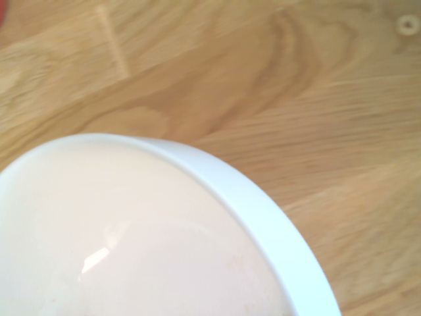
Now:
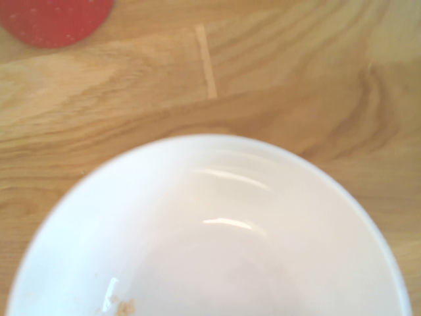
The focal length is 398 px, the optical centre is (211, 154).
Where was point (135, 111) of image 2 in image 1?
[48, 110]
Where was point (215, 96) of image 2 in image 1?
[127, 75]
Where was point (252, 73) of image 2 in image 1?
[161, 43]
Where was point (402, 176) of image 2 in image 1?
[333, 114]
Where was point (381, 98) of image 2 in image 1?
[297, 38]
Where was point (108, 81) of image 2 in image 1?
[15, 85]
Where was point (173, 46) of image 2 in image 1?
[75, 34]
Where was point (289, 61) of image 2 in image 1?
[196, 22]
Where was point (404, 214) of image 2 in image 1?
[342, 153]
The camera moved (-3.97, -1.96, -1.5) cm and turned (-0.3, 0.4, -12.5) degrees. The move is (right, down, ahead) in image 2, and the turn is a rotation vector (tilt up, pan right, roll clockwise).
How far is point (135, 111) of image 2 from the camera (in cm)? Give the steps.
Same point in image 1: (48, 110)
Lens distortion: small
Without the rotation = (48, 110) rotated by (0.3, -0.4, 12.5) degrees = (58, 73)
Parallax in x = 58 − 135 = -77 px
Pixels from centre = 58 − 211 = -153 px
Depth = (focal length × move right − pixels from centre × move ahead) / parallax = (398 × (-3.97) − (-153) × (-1.5)) / (-77) = (-1580.06 − 229.5) / (-77) = -1809.56 / (-77) = 23.5 cm
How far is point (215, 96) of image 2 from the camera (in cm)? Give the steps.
Same point in image 1: (127, 75)
Lens distortion: small
Without the rotation = (127, 75) rotated by (0.3, -0.4, 12.5) degrees = (143, 56)
Parallax in x = 143 − 215 = -72 px
Pixels from centre = 143 − 211 = -68 px
Depth = (focal length × move right − pixels from centre × move ahead) / parallax = (398 × (-3.97) − (-68) × (-1.5)) / (-72) = (-1580.06 − 102) / (-72) = -1682.06 / (-72) = 23.4 cm
